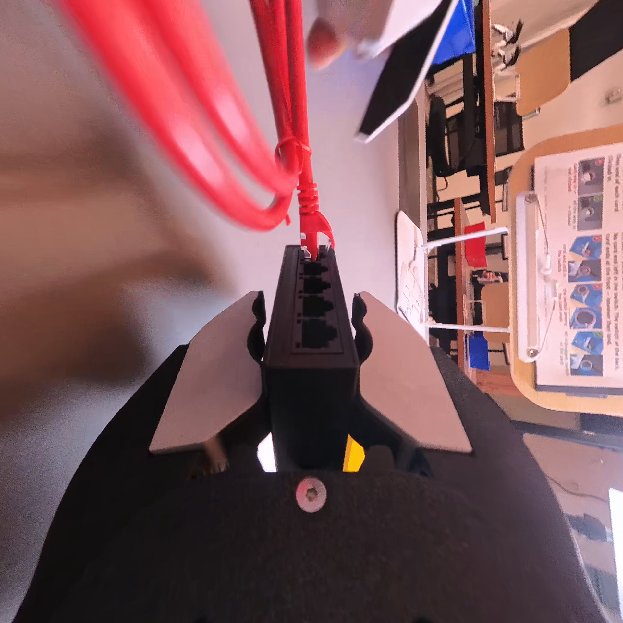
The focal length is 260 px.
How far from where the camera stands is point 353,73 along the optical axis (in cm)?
28.9

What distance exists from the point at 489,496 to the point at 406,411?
2.2cm

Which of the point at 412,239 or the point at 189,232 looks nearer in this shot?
the point at 189,232

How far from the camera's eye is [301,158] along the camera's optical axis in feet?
0.314

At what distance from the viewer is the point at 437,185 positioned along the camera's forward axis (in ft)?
13.903

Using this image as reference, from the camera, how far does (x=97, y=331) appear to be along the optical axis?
0.328 feet

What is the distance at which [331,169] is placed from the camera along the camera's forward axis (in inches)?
9.62

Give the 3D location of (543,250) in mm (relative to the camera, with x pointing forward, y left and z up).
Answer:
(322, -286, 75)

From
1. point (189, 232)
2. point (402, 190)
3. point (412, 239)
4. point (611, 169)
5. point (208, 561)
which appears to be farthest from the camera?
point (412, 239)

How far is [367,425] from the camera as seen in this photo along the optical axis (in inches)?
2.77

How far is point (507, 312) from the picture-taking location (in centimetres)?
146.0

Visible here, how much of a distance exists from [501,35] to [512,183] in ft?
7.441

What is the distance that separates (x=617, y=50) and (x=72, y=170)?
7.129 ft

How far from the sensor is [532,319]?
12.48 inches

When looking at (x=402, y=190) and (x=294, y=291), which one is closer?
(x=294, y=291)

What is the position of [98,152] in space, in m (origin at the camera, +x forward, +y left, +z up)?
(0.101, 0.082, 0.061)

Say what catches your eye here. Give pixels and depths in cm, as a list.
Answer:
- red plug [311, 229]: 10.9 cm
- black switch [310, 371]: 6.6 cm

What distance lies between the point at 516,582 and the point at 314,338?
2.25 inches
